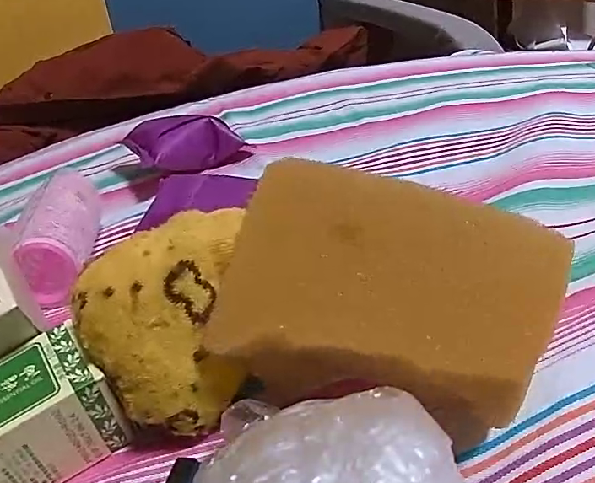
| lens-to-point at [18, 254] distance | 7 inches |
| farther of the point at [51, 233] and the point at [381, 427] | The point at [51, 233] |
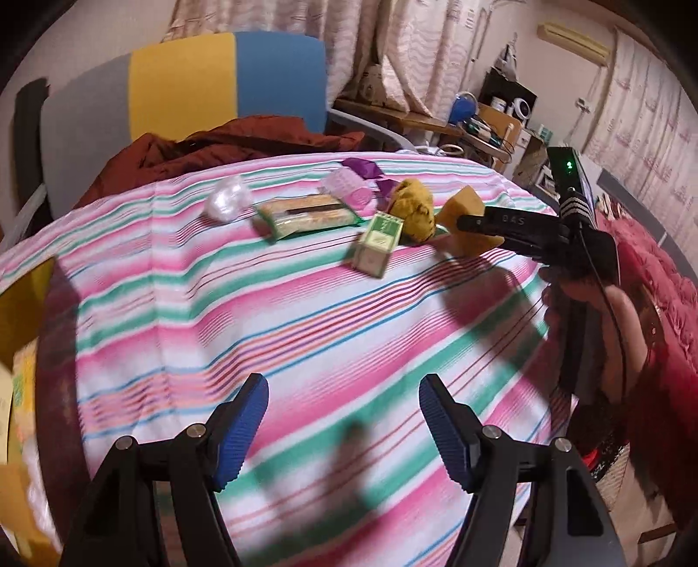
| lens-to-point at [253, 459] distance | 5 inches |
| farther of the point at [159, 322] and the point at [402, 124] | The point at [402, 124] |
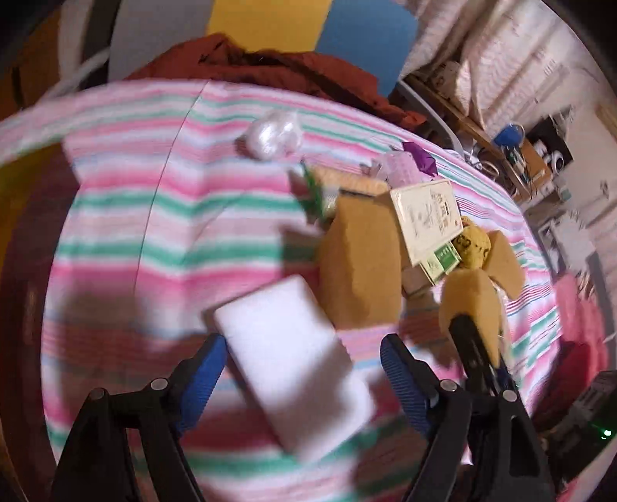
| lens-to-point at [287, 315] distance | 5 inches |
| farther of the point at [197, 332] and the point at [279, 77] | The point at [279, 77] |
